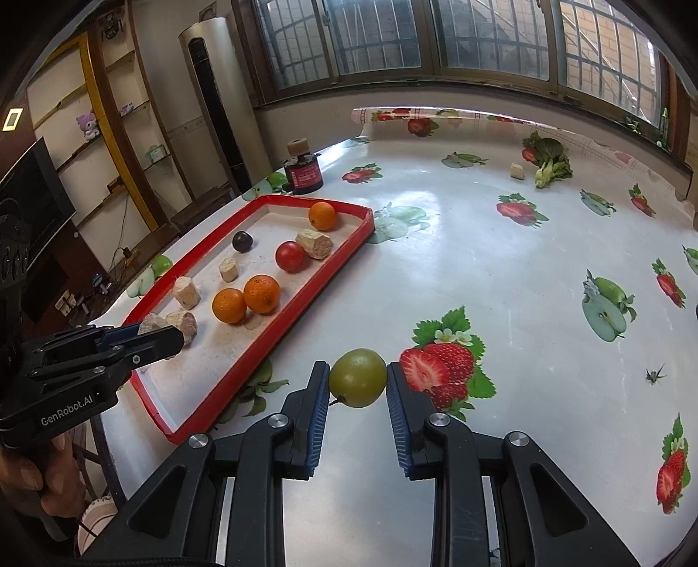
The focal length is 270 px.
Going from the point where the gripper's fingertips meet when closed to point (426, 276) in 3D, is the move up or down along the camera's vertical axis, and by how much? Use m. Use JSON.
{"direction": "up", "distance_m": 0.059}

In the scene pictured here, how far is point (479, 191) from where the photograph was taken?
33.9 cm

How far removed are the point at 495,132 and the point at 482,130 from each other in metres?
0.029

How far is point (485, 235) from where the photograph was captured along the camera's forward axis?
0.893 feet

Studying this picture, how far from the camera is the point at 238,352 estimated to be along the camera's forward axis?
22.1 cm

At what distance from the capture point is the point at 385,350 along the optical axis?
7.99 inches

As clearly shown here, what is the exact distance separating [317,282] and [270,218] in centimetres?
19.6

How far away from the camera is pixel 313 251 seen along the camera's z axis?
27.3 cm

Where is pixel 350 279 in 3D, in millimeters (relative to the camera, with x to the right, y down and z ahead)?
(-5, -21, 260)

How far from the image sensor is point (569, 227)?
262mm

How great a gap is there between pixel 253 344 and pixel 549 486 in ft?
0.639

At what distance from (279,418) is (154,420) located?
0.163 metres

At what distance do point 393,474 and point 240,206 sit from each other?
17.16 inches

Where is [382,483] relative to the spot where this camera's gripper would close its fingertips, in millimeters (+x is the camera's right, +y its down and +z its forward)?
(15, 77, 9)

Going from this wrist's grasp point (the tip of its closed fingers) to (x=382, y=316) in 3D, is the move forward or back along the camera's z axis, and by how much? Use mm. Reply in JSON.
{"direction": "forward", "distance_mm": 95}

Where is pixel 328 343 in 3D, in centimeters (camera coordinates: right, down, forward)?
(-2.2, 3.4, 21.6)

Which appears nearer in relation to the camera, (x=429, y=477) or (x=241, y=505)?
(x=241, y=505)

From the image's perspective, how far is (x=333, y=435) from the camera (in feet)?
0.539

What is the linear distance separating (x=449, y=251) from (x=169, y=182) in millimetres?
2137

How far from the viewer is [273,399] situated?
18.9cm

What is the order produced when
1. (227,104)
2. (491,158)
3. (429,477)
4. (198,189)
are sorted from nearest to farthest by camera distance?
(429,477) → (491,158) → (227,104) → (198,189)

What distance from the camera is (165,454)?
15.9 centimetres

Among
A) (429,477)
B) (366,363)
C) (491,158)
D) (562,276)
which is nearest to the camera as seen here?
(429,477)

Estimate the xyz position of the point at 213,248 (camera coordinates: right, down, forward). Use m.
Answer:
(-0.200, -0.072, 0.333)

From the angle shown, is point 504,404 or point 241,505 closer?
point 241,505

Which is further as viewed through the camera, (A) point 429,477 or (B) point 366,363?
(B) point 366,363

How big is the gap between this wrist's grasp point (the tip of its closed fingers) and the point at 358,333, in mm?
89
